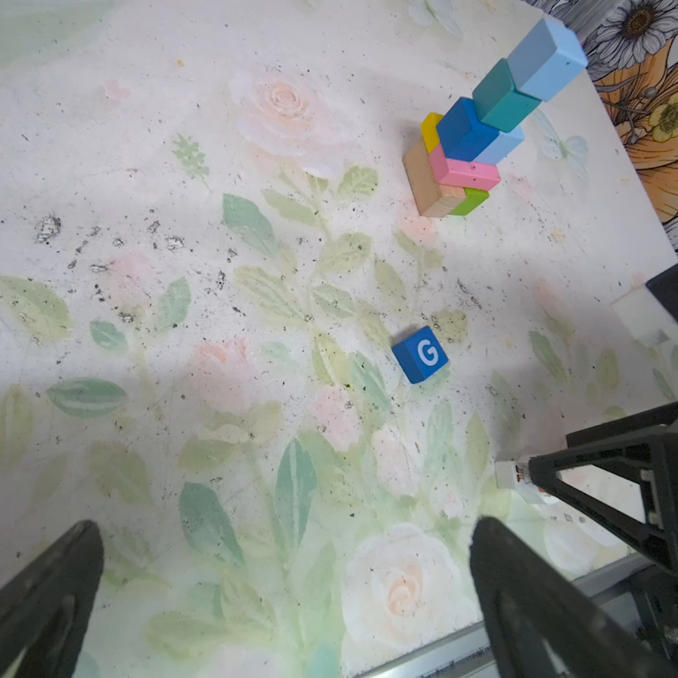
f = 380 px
Q1. How wide is the dark blue cube at (421, 356) where the fingers would close on it in cm?
A1. approximately 3.2 cm

Q2. What is the distance between the camera and the teal block at (504, 107) in cm?
A2. approximately 27.9 cm

Q3. Next, the distance between the teal block at (504, 107) and the light blue cube at (549, 60). (Unit: cm)
A3. approximately 3.5 cm

